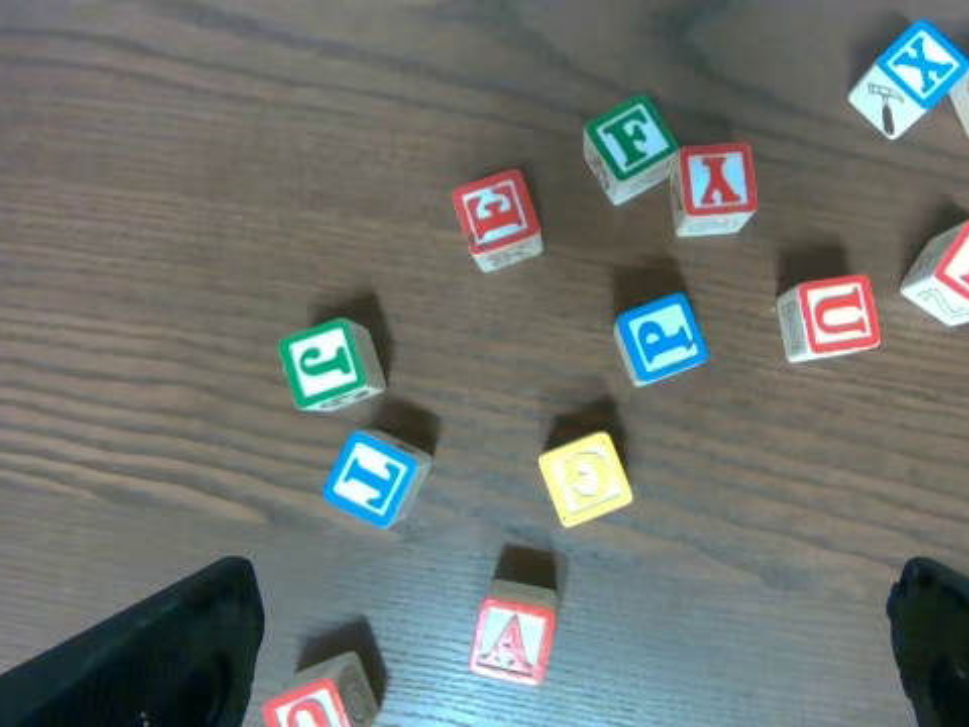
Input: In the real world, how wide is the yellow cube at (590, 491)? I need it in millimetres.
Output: Roughly 30 millimetres.
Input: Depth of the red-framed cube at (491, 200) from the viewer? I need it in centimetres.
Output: Its depth is about 27.2 centimetres.
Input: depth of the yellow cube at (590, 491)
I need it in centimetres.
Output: It's roughly 26.1 centimetres from the lens.
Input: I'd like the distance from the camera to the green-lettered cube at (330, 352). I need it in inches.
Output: I'd estimate 10.5 inches.
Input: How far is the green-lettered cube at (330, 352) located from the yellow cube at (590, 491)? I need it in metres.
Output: Estimated: 0.119 metres.
